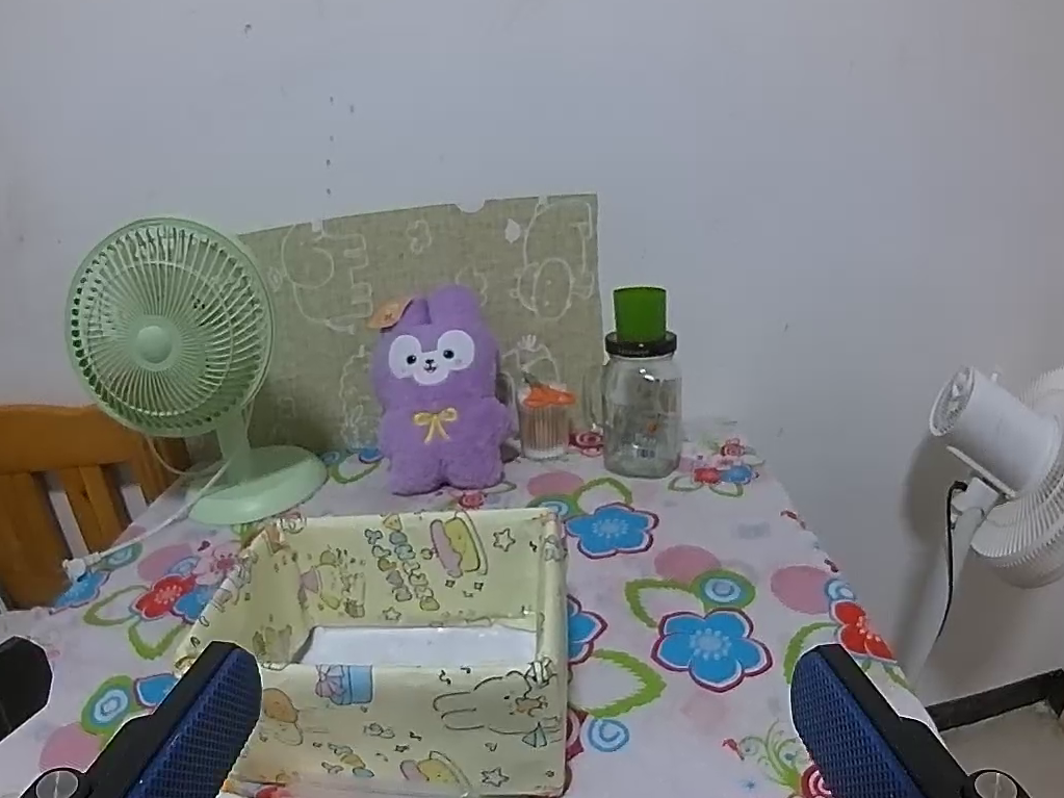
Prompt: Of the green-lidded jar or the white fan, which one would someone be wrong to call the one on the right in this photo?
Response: the green-lidded jar

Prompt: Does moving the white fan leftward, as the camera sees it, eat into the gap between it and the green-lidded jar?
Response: yes

